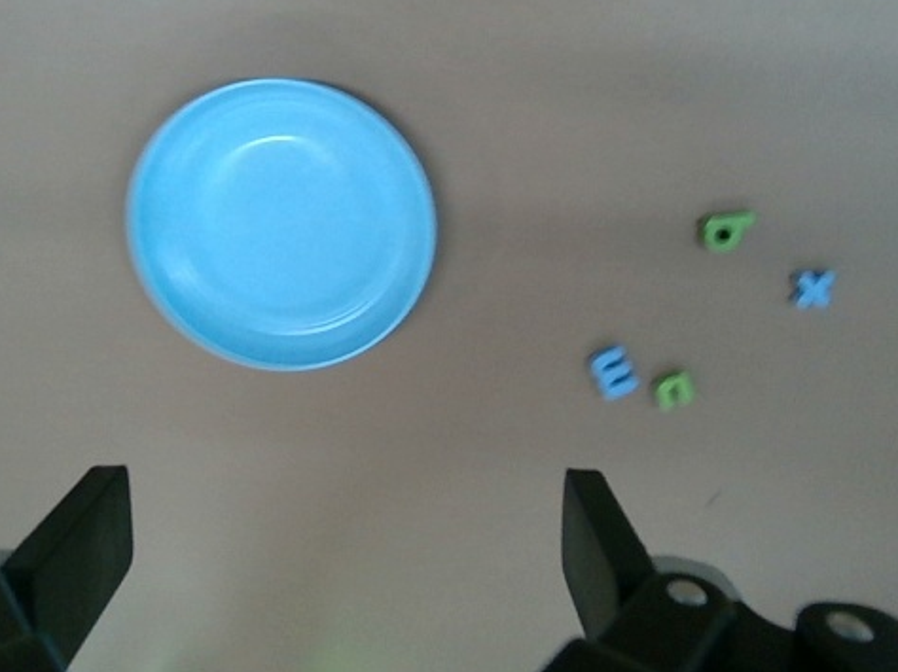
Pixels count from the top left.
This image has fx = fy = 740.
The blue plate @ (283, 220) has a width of 20.1 cm.
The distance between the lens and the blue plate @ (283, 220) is 49.9 cm.
